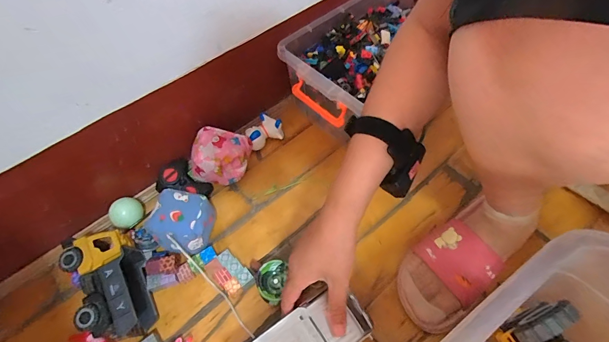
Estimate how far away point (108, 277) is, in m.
0.434
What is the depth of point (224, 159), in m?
0.547
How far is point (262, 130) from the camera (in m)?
0.614
